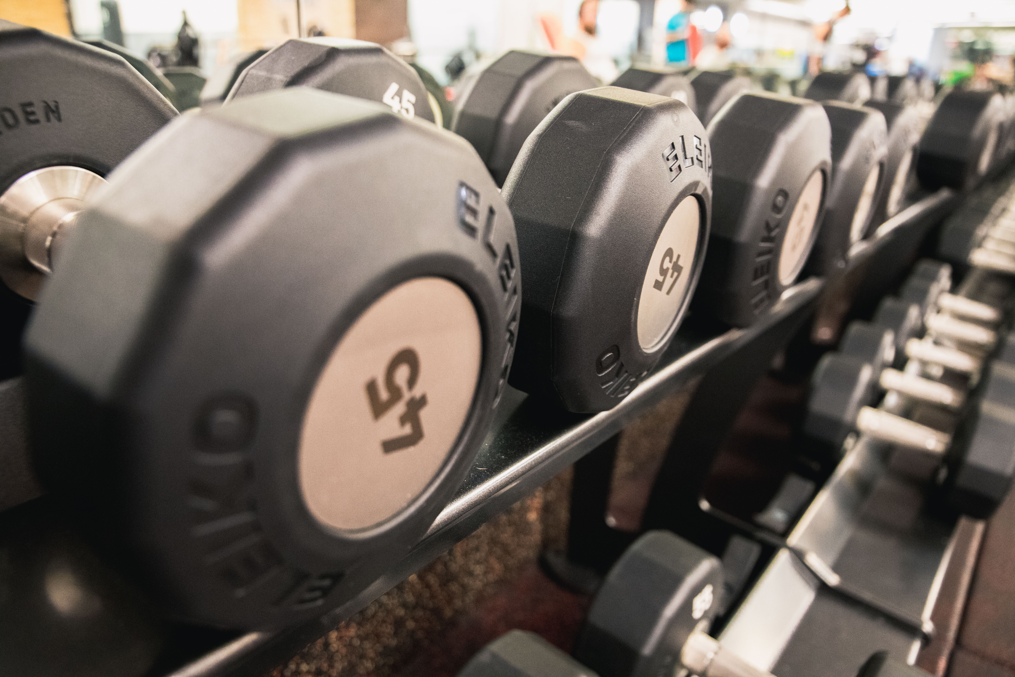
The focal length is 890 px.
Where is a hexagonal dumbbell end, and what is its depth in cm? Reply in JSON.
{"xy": [836, 402], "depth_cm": 100.1}
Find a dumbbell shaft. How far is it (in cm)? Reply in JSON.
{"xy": [901, 430], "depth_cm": 102.5}
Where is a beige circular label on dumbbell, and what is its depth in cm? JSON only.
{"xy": [390, 403], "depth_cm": 38.8}
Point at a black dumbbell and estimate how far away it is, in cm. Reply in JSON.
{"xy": [273, 352], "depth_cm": 33.4}
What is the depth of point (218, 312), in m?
0.322
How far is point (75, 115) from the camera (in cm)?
46.5
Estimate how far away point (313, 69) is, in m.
0.539
